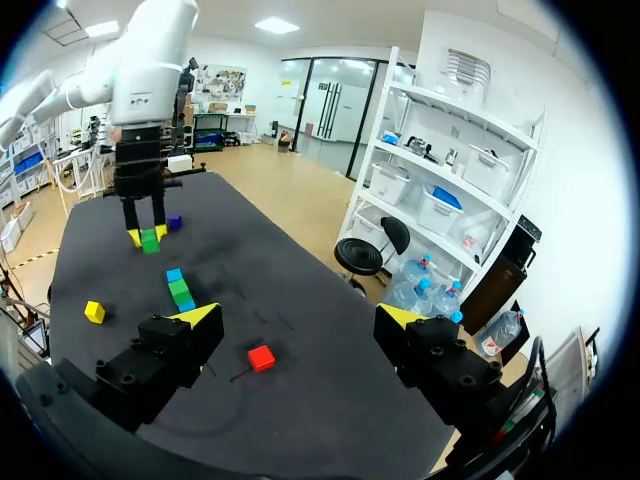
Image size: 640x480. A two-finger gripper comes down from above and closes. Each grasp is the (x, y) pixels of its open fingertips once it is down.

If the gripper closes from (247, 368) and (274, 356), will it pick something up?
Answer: Yes

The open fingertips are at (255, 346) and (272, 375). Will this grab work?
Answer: Yes

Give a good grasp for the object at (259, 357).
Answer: [[245, 367], [275, 355]]

